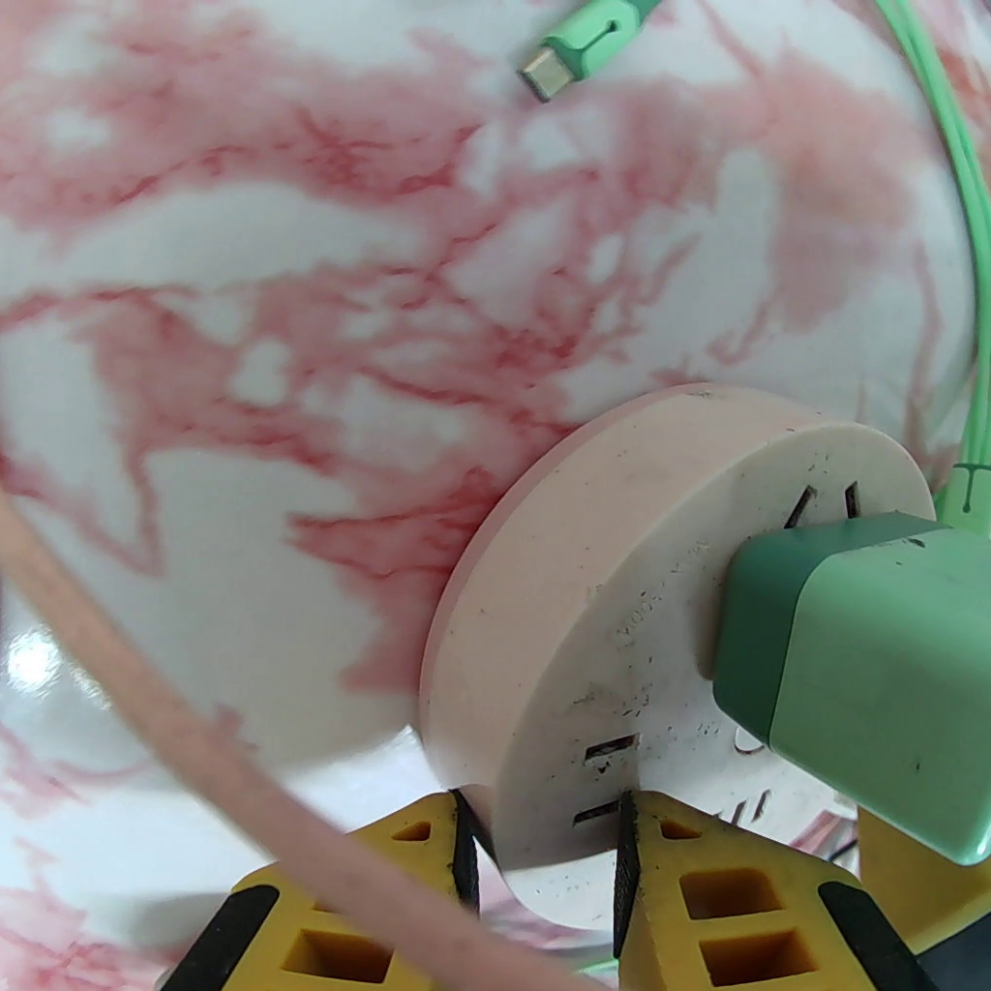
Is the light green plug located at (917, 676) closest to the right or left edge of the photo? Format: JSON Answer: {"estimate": "right"}
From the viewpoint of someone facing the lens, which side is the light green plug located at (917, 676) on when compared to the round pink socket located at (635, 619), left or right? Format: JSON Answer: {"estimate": "left"}
